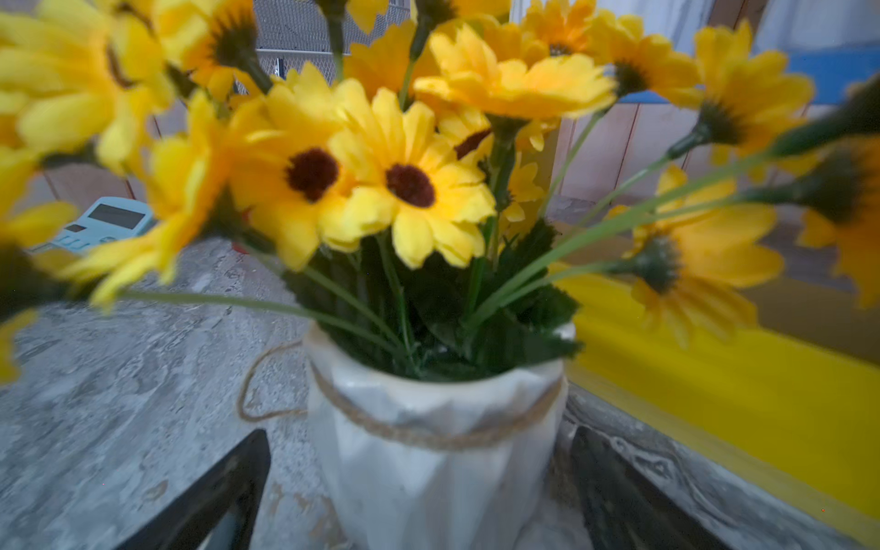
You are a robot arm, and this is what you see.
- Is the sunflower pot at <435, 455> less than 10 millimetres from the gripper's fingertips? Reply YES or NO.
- NO
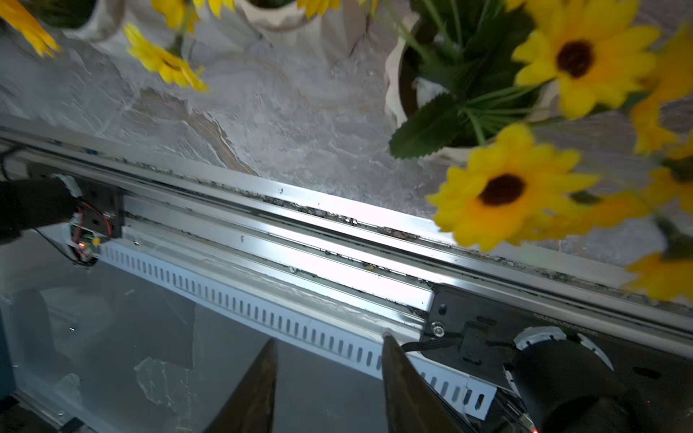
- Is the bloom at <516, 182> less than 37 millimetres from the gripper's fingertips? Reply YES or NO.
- NO
